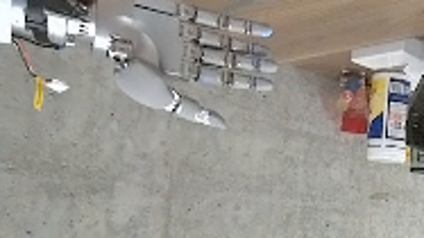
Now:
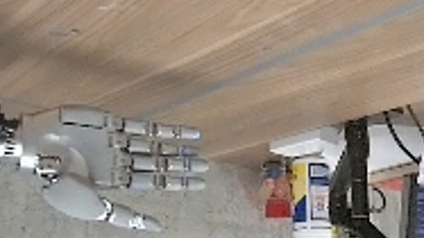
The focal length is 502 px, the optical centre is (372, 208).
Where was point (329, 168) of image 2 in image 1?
[410, 86]
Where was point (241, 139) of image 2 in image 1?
[321, 44]
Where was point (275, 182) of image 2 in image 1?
[353, 95]
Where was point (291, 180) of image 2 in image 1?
[370, 94]
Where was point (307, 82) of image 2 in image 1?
out of view
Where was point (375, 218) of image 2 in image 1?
out of view
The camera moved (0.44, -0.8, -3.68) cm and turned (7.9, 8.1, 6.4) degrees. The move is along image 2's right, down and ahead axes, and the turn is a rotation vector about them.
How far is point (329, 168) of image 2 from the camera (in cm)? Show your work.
Match in image 1: (410, 86)
Lens distortion: small, but non-square pixels can throw off triangulation
Depth ≈ 139.6 cm
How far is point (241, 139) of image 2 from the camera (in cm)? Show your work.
Match in image 1: (321, 44)
Lens distortion: small, but non-square pixels can throw off triangulation
Depth ≈ 102.1 cm
